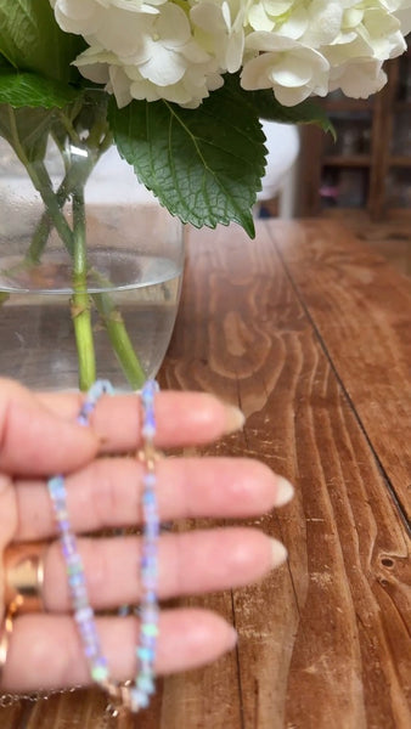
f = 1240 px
Q1. What does the green leaf located at (196, 156) measure across? Reply in plain English.
A1. For the green leaf located at (196, 156), the width is 64 mm.

Q2. Sanity check: how long is the white hydrangea flower located at (285, 68) really? Reply in plain English.
A2. Measured along its longest side, the white hydrangea flower located at (285, 68) is about 38 mm.

Q3. Please work out how wide the green stem located at (83, 297) is. Reply in plain English.
A3. For the green stem located at (83, 297), the width is 7 mm.

Q4. What's the distance to the green stem located at (83, 297) from the camera position? Reply in plain English.
A4. The green stem located at (83, 297) is at a depth of 620 mm.

